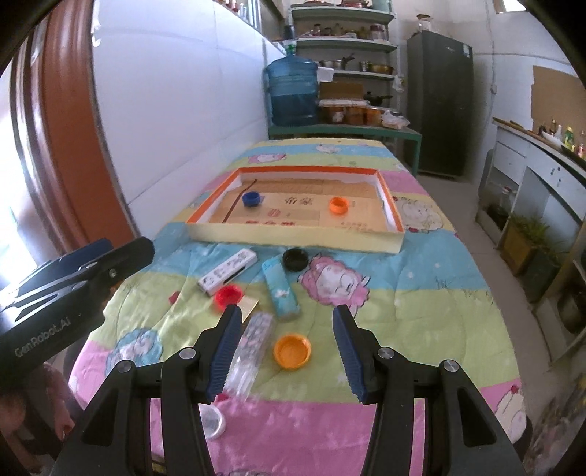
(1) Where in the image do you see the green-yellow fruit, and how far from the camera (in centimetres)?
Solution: no green-yellow fruit visible
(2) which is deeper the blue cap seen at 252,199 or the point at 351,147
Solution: the point at 351,147
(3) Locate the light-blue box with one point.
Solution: 280,289
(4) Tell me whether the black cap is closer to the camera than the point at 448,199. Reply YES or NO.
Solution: YES
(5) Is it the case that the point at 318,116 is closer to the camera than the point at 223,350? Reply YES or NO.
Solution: NO
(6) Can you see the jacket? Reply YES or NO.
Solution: NO
